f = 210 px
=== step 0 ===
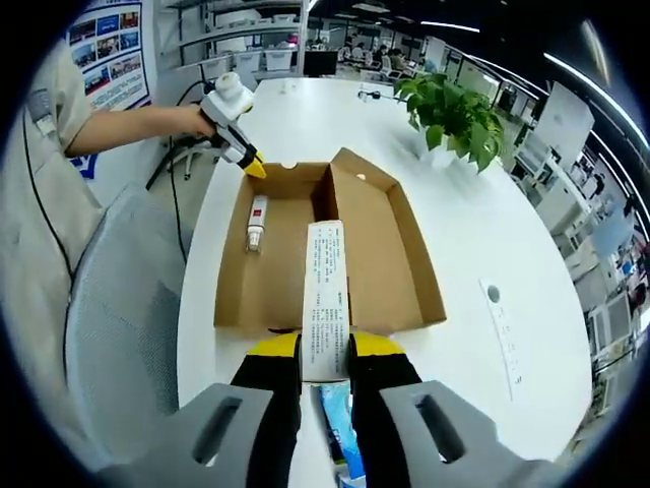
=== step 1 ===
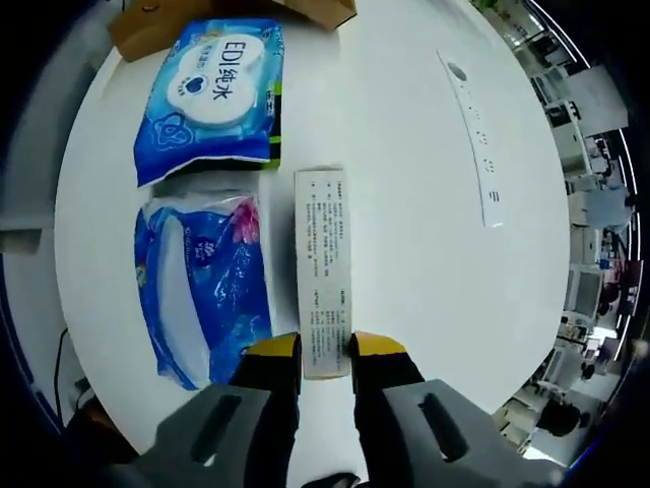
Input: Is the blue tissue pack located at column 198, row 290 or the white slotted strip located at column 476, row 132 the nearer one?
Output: The blue tissue pack.
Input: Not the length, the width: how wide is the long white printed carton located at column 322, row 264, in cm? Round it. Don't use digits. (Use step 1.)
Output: Three centimetres.
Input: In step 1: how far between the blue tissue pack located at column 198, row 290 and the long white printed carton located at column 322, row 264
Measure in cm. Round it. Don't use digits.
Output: Seven centimetres.
